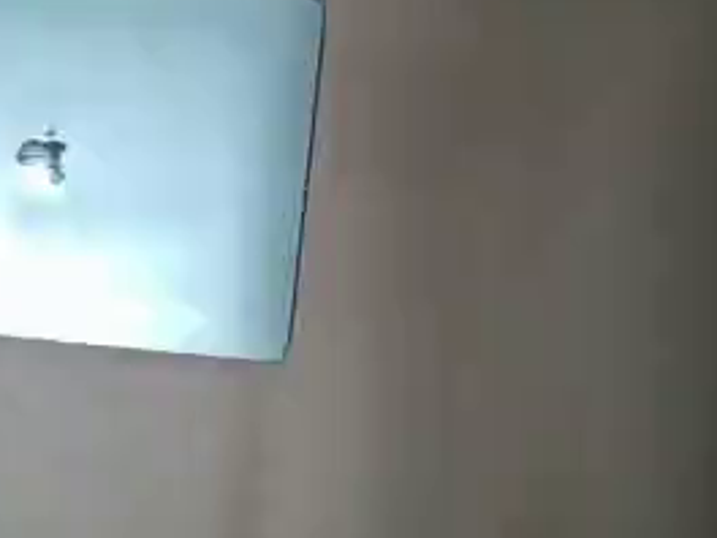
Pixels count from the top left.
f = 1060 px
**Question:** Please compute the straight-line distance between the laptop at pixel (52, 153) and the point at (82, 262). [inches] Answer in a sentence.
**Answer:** The distance of the laptop at pixel (52, 153) from the point at (82, 262) is about 2.6 inches.

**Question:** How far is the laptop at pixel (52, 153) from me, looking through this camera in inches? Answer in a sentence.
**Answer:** Looking through the camera, the laptop at pixel (52, 153) is about 23.3 inches away.

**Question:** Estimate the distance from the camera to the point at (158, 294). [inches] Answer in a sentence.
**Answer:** The point at (158, 294) has a depth from the camera of 24.1 inches.

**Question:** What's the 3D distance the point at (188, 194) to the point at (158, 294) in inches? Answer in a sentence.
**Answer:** The vector from the point at (188, 194) to the point at (158, 294) has a length of 2.4 inches.

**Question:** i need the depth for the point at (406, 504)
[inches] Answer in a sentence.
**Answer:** In camera coordinates, the point at (406, 504) has a depth of 25.6 inches.

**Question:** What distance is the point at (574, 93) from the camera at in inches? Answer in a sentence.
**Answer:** Judging by eye, the point at (574, 93) is 24.7 inches from the camera.

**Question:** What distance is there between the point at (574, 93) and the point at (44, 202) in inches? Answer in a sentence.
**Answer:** The straight-line distance between the point at (574, 93) and the point at (44, 202) is 12.4 inches.

